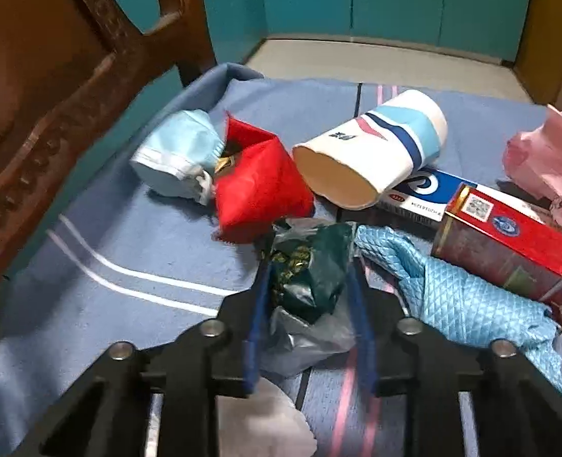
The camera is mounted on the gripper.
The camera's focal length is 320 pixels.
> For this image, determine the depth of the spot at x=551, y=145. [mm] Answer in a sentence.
In this image, the depth of the spot at x=551, y=145 is roughly 117 millimetres.
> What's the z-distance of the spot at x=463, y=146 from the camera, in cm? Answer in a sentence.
The spot at x=463, y=146 sits 21.5 centimetres from the camera.
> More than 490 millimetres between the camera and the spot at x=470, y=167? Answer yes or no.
No.
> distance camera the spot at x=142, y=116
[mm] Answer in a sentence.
In this image, the depth of the spot at x=142, y=116 is roughly 242 millimetres.
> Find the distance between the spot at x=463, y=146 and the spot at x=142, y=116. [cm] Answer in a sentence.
distance from the spot at x=463, y=146 to the spot at x=142, y=116 is roughly 27.1 centimetres
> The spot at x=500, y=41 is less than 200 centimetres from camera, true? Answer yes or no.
Yes.
